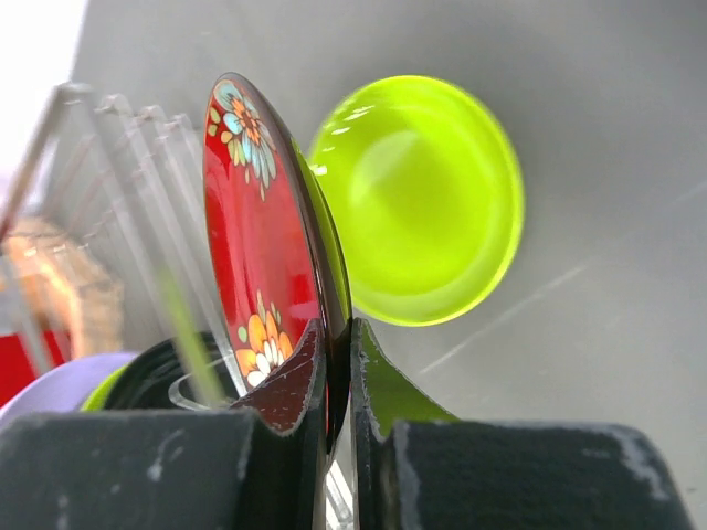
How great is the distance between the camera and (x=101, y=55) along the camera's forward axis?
47.5cm

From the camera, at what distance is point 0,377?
57.3cm

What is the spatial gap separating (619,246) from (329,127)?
0.601 ft

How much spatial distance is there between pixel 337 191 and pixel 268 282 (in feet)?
0.412

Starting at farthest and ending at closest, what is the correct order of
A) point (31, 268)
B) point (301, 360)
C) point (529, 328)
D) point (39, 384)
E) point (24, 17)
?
point (31, 268), point (24, 17), point (39, 384), point (529, 328), point (301, 360)

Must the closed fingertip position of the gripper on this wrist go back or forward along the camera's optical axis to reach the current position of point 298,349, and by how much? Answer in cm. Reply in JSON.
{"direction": "back", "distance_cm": 3.7}

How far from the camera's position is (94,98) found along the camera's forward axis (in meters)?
0.500

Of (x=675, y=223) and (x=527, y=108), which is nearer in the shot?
(x=675, y=223)

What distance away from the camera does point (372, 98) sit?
263 mm

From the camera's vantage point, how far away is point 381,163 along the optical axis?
11.04 inches

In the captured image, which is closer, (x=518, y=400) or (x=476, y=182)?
(x=476, y=182)

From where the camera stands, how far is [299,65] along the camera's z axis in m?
0.313

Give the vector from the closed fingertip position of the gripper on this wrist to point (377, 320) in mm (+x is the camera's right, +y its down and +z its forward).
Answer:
(21, 18, 169)

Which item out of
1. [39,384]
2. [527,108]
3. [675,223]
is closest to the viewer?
[675,223]

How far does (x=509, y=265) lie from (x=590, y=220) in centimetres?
4.9

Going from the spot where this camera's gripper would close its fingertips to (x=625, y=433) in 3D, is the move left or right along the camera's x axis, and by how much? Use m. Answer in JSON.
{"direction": "right", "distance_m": 0.025}

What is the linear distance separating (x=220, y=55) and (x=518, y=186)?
0.276 meters

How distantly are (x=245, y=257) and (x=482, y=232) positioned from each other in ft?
0.433

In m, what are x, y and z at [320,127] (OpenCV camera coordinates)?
(-0.023, -0.102, 0.312)

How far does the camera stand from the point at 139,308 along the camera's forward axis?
0.535 m

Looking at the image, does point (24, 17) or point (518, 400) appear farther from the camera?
point (24, 17)

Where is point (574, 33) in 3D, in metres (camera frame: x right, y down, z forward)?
(0.108, -0.115, 0.209)

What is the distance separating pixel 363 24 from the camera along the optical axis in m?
0.275

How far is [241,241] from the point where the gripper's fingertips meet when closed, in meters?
0.083

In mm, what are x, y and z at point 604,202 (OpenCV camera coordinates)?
(126, -33, 216)

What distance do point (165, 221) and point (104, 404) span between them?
21.0 centimetres

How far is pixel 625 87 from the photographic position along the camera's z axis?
0.201 m
